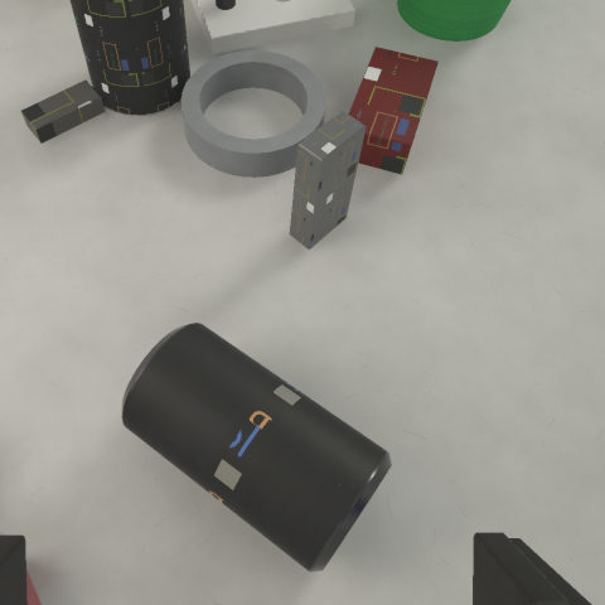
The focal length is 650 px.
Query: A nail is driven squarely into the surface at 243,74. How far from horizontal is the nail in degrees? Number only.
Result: 0
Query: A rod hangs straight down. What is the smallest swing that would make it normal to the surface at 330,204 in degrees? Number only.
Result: 90
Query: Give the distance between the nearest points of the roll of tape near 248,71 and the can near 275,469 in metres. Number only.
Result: 0.139
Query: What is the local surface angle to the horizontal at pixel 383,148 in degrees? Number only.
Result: 90
